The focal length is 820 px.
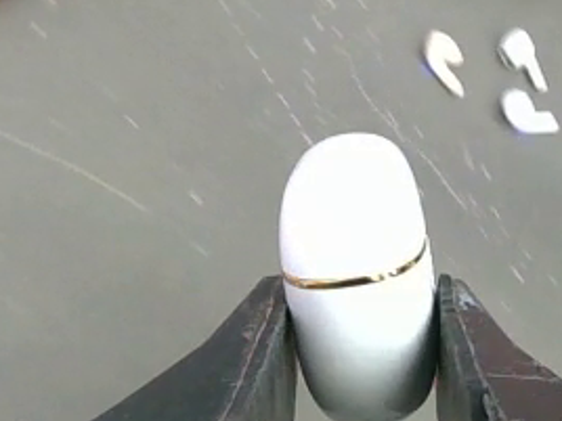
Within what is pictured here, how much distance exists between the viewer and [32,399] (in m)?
0.33

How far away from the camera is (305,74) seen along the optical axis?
416 millimetres

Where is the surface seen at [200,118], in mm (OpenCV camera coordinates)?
(-37, -44, 394)

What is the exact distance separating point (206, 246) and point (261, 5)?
0.14 m

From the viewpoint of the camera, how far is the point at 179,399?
0.09 meters

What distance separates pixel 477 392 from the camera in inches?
3.67

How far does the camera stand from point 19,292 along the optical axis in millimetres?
344

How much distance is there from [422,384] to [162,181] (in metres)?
0.26

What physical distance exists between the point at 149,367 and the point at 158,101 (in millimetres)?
126

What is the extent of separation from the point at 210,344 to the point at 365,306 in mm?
23

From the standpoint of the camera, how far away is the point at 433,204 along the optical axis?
0.40 metres

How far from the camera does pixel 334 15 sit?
17.16 inches

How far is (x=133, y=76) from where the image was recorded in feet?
1.30

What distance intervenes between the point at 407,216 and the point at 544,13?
38.9 cm

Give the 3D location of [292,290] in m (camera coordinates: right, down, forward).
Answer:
(0.002, 0.012, 0.123)

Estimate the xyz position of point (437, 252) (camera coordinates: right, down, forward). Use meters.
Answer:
(0.075, 0.020, 0.389)

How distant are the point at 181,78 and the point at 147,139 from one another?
3.7cm

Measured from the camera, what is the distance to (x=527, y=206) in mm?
410
